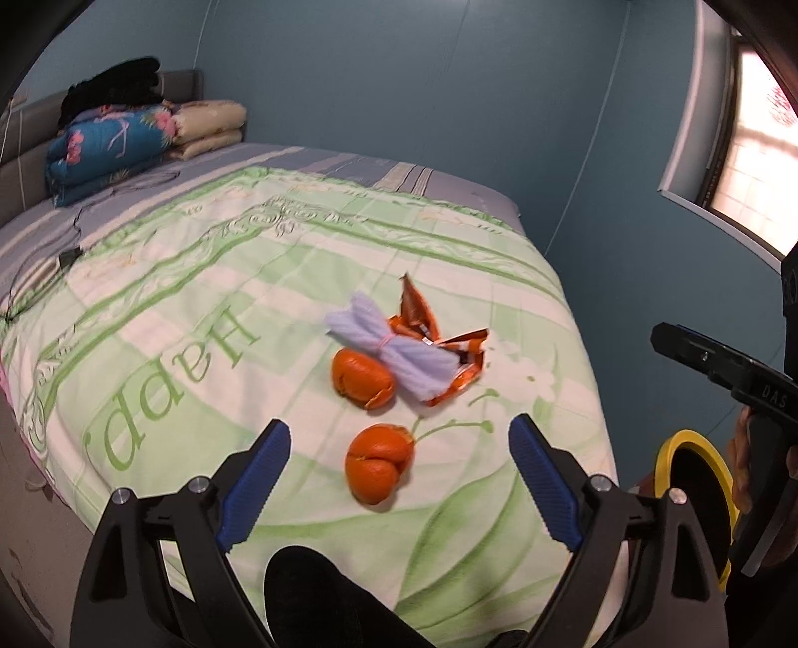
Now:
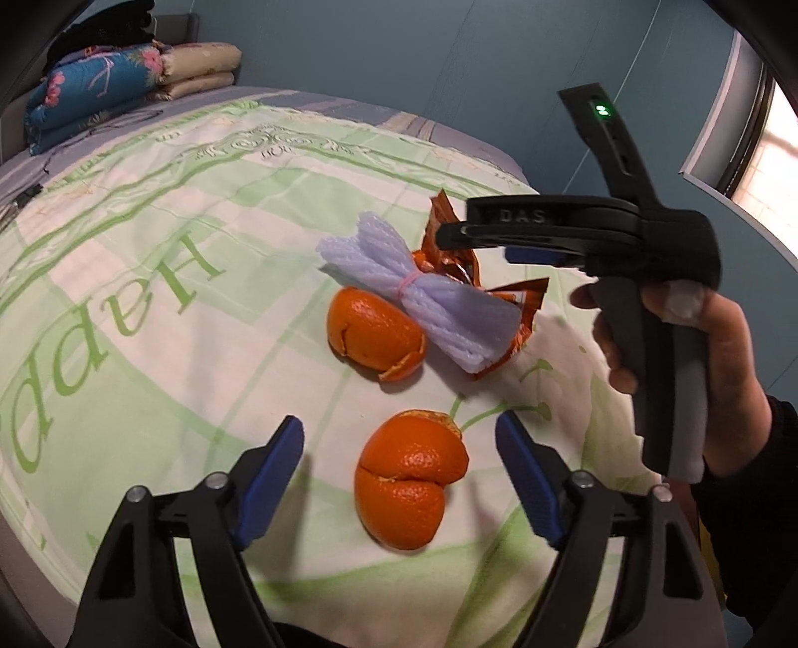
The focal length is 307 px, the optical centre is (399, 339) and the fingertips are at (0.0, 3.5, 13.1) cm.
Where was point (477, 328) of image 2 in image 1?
[429, 372]
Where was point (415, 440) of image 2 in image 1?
[377, 437]
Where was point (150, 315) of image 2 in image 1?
[211, 369]
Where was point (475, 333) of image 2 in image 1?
[428, 375]
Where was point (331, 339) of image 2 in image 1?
[334, 383]
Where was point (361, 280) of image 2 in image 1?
[353, 342]
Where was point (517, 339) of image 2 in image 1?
[463, 376]
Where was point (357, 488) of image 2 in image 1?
[346, 468]
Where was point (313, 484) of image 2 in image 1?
[321, 468]
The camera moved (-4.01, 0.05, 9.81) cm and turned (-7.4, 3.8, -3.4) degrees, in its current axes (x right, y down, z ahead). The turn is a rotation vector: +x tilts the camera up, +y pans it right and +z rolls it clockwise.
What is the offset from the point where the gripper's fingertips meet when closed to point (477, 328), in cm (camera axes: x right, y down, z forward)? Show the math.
Match in image 1: (429, 372)
Lens distortion: small
With the camera's turn undone = (429, 372) rotated by (7.4, -3.8, 3.4) degrees = (408, 333)
Parallax in x = 408 - 477 = -69 px
Pixels from centre = 408 - 399 = 9 px
Depth = (focal length * move right - pixels from centre * move ahead) / parallax = (307 * (-4.01) - 9 * 9.81) / (-69) = (-1231.07 - 88.29) / (-69) = -1319.36 / (-69) = 19.1 cm
Right of the camera = (x - centre x) * depth / focal length = (477 - 399) * 19.1 / 307 = 4.9 cm
Down from the camera = (y - centre y) * depth / focal length = (328 - 339) * 19.1 / 307 = -0.7 cm
Offset = (right, down, depth) - fingertips = (4.9, -0.7, 19.1) - (0.0, 3.5, 13.1) = (4.9, -4.2, 6.0) cm
Between the fingers? no
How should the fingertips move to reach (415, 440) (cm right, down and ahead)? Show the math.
Match in image 1: (377, 437)
Lens distortion: small
With the camera's turn undone = (377, 437) rotated by (7.4, -3.8, 3.4) degrees = (353, 393)
Parallax in x = 353 - 415 = -62 px
Pixels from centre = 353 - 399 = -46 px
Depth = (focal length * move right - pixels from centre * move ahead) / parallax = (307 * (-4.01) - (-46) * 9.81) / (-62) = (-1231.07 - (-451.26)) / (-62) = -779.81 / (-62) = 12.6 cm
Right of the camera: about 0.7 cm
Down from the camera: about 4.3 cm
Offset = (right, down, depth) - fingertips = (0.7, 4.3, 12.6) - (0.0, 3.5, 13.1) = (0.7, 0.8, -0.5) cm
Between the fingers? yes
